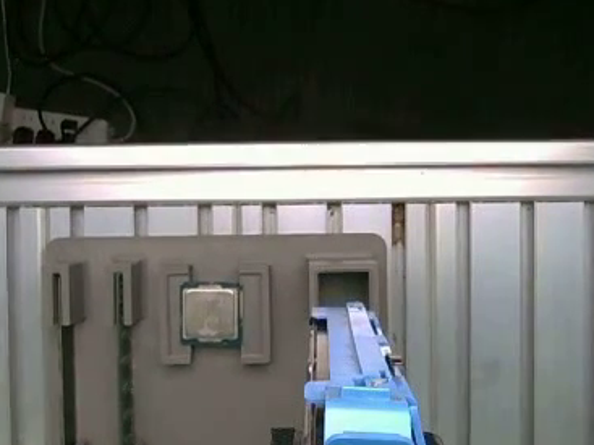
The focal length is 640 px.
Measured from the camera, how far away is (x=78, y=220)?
15.88 inches

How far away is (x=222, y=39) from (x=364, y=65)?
279 mm

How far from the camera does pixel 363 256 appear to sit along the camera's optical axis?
1.223 ft

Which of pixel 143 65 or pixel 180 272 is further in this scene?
pixel 143 65

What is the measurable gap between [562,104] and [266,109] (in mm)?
577

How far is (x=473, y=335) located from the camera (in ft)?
1.308

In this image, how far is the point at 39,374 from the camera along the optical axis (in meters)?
0.405

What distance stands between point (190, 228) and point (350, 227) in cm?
9.9

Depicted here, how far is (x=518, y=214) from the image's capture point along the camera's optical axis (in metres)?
0.395

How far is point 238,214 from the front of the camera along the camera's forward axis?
39.8 cm

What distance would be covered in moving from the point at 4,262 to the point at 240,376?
164 millimetres

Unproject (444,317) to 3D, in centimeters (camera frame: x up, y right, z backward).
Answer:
(-6.0, 9.2, -39.9)

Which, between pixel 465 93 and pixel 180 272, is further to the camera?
pixel 465 93

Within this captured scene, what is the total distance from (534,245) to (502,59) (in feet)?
3.034

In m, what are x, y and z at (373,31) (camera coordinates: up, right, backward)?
(0.369, 0.147, -1.224)

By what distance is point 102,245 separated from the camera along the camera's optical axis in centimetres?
39.3

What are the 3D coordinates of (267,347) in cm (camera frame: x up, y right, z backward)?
(-7.4, -1.7, -38.1)

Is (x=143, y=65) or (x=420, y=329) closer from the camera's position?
(x=420, y=329)

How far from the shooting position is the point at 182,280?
38.4 cm

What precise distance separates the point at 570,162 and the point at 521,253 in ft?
0.210

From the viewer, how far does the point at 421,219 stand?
0.397 m
